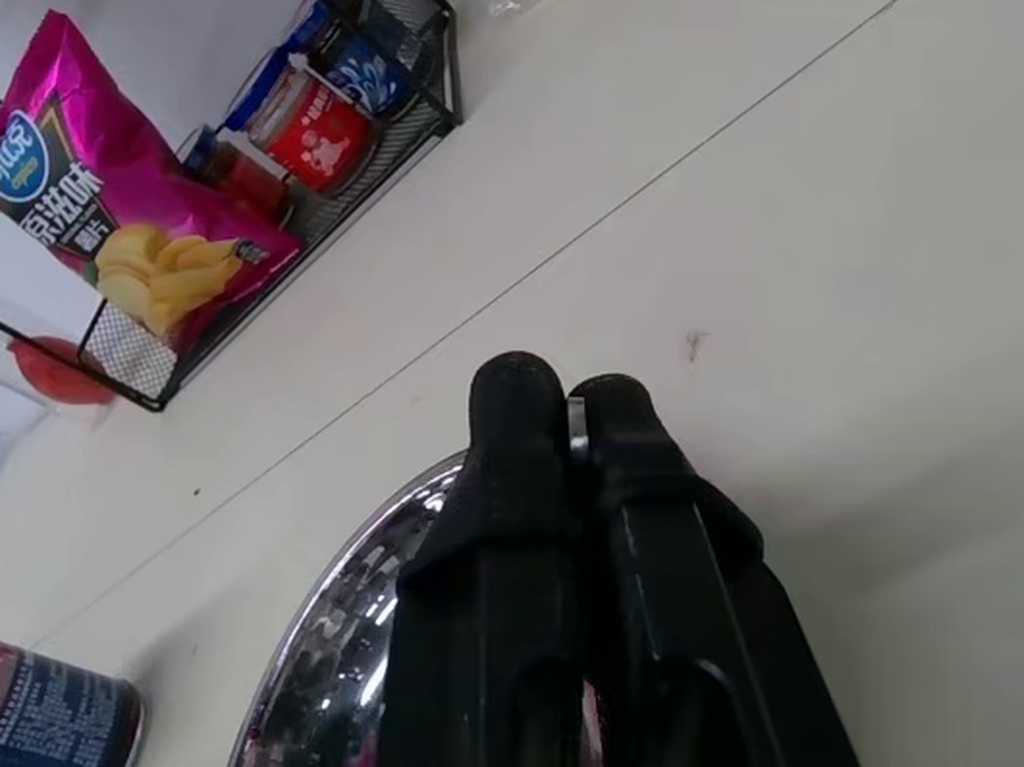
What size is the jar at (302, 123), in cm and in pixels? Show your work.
Physical span ≈ 6.2 cm
Edges: (270, 97), (356, 166)
Apparent span = √((356 - 270)² + (166 - 97)²) = 110 px
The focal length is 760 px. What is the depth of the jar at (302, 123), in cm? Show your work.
Depth = focal length × physical span / apparent span = 760 × 6.2 / 110 = 42.8 cm
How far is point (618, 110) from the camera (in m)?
0.28
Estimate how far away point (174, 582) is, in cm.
34.1
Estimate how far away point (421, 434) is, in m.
0.26
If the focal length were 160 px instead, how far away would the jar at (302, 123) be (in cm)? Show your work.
Depth = focal length × physical span / apparent span = 160 × 6.2 / 110 = 9.0 cm
